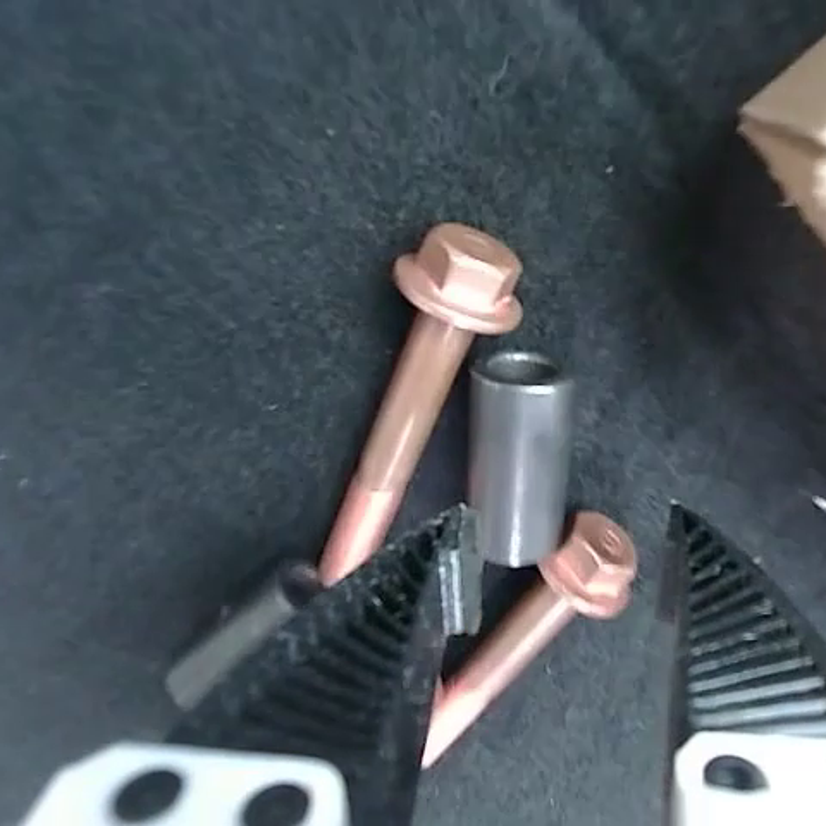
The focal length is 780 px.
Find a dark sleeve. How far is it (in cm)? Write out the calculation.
Location: (520, 455)
Opposite edges: (517, 567), (523, 352)
Apparent size = √((523 - 517)² + (567 - 352)²) = 215 px
Actual size ≈ 4.0 cm
Distance = focal length · actual size / apparent size = 780 · 4.0 / 215 = 14.5 cm
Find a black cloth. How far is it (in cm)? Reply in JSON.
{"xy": [181, 224], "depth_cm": 13.8}
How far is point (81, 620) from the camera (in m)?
0.174
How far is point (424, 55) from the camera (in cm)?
12.6
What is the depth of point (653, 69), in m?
0.127
